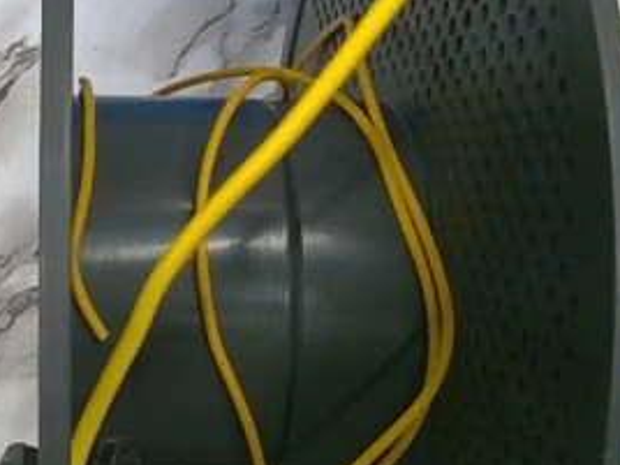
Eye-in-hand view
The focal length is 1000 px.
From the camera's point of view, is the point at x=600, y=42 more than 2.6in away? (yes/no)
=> Yes.
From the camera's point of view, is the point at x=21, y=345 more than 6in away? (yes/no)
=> Yes.
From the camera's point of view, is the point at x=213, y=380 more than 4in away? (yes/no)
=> Yes.
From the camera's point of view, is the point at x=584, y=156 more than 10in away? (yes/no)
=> No.
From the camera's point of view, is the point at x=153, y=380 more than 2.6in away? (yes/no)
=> Yes.
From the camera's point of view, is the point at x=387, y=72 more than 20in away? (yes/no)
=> No.
